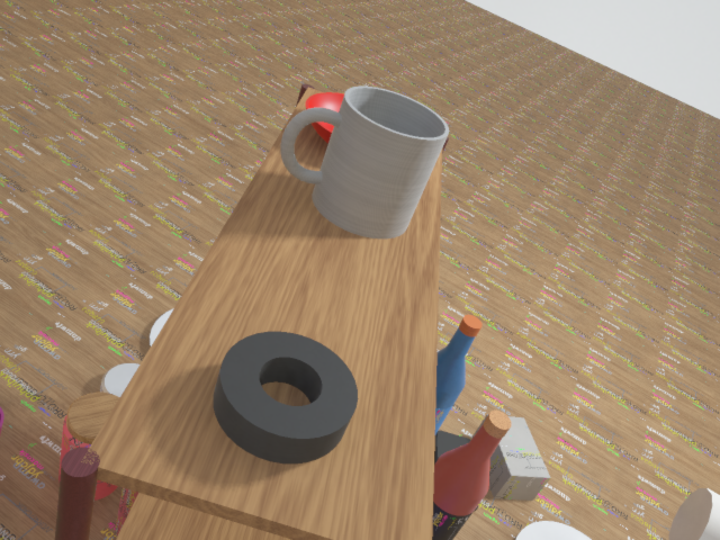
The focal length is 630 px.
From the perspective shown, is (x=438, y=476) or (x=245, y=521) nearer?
(x=245, y=521)

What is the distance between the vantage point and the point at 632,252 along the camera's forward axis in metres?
2.08

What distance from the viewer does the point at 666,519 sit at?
1169 millimetres

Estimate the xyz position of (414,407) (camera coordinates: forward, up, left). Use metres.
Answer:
(0.353, -0.077, -0.030)

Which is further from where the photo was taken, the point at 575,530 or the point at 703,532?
the point at 575,530

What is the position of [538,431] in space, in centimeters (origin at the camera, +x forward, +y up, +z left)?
(124.6, -31.7, -35.0)

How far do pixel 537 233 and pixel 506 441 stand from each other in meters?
1.00

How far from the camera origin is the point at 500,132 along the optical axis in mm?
2611

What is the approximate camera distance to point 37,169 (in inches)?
54.97

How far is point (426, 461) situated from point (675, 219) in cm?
245.7

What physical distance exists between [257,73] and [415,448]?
2.12 meters

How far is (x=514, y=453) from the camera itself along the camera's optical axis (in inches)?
42.52

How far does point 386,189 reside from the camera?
456 mm

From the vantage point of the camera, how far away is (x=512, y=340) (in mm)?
1463

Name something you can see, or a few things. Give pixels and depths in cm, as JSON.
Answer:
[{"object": "mug", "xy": [370, 160], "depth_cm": 44.5}, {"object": "bottle", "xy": [465, 477], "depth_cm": 81.2}, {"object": "box", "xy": [516, 465], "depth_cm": 106.1}]

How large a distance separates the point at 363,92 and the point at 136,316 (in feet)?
2.64

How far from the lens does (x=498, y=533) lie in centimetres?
102.3

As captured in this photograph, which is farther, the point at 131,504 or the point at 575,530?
the point at 575,530
